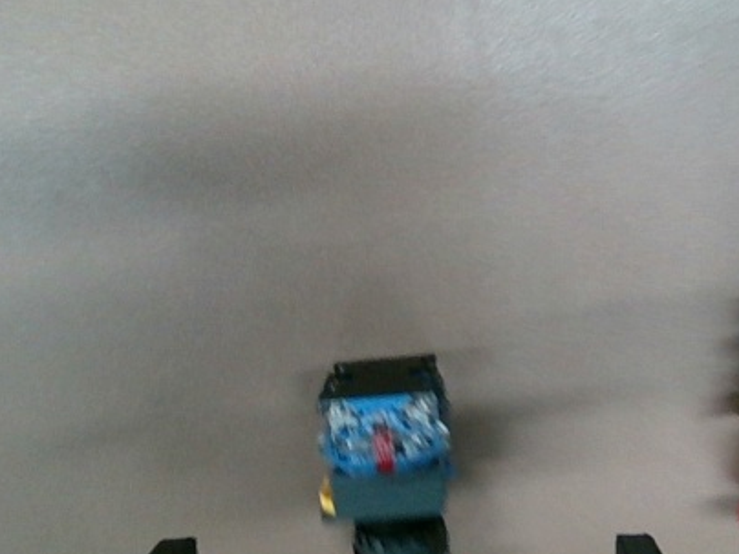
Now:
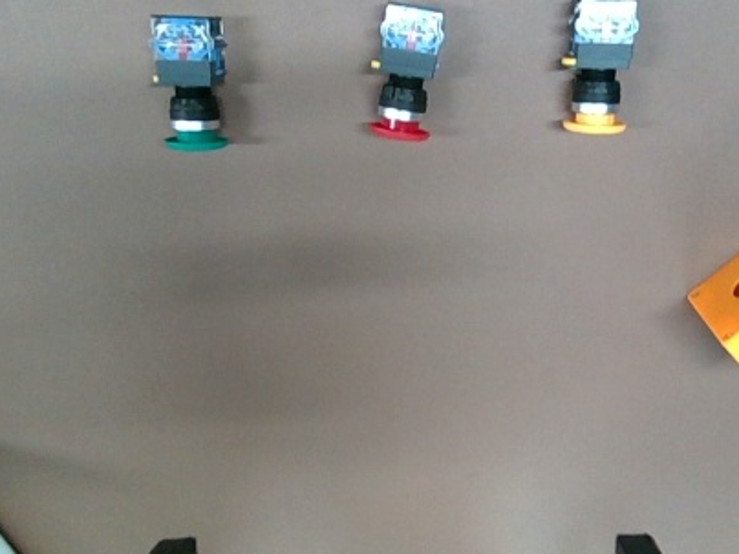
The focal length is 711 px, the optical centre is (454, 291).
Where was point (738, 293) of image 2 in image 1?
out of view
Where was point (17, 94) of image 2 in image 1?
[49, 527]
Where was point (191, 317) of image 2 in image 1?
out of view
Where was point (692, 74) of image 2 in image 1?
out of view
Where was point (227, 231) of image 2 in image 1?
out of view
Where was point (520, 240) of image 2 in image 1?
out of view
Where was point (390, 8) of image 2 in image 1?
out of view
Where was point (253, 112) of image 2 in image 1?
[490, 510]
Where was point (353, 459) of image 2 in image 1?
out of view
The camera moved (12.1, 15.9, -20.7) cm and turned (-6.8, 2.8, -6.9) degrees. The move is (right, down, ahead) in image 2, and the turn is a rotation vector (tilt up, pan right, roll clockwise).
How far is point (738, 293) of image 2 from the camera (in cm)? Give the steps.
Same point in image 1: out of view, so can't triangulate
Depth by eye ≈ 46.7 cm
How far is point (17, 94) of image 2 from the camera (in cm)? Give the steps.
Same point in image 1: (49, 527)
Lens distortion: small
With the camera's turn undone = (49, 527) rotated by (6.8, -2.8, 6.9) degrees = (-7, 390)
Disparity in y = 390 - 94 = 296 px
Pixels from centre = 390 - 291 = 99 px
Depth = (focal length · move down - pixels from centre · move ahead) / disparity = (711 · 15.9 - 99 · (-20.7)) / 296 = (11304.9 - (-2049.3)) / 296 = 13354.2 / 296 = 45.1 cm
